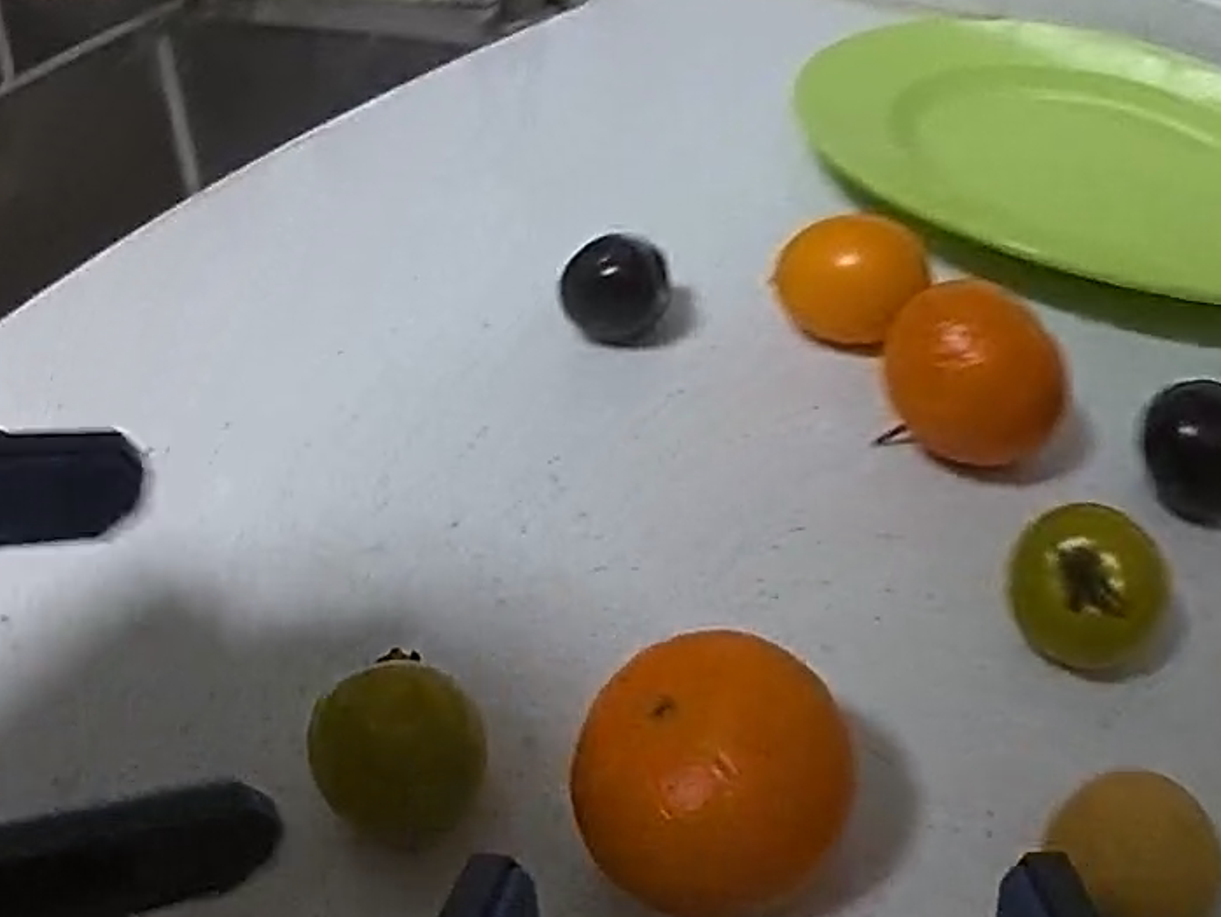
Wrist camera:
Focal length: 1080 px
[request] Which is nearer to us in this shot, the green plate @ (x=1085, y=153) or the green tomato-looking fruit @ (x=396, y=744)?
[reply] the green tomato-looking fruit
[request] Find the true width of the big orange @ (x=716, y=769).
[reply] around 3.8 centimeters
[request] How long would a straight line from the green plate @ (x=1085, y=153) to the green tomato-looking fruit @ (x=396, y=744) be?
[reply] around 30.1 centimeters
